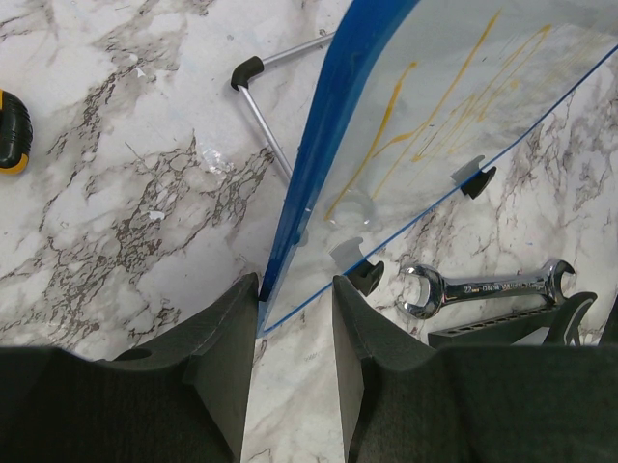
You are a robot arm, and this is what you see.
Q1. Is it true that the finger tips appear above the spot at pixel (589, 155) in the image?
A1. No.

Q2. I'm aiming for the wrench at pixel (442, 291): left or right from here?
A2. right

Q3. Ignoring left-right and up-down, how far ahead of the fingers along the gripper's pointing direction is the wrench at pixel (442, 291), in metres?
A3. Estimated 0.076 m.

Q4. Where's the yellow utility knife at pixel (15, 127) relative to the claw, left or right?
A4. Left, as far as I can tell.

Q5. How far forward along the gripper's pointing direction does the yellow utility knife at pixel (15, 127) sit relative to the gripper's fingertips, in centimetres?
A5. The yellow utility knife at pixel (15, 127) is 7.5 cm ahead.

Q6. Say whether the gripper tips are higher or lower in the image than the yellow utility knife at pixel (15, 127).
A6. In the image, the gripper tips appear lower than the yellow utility knife at pixel (15, 127).

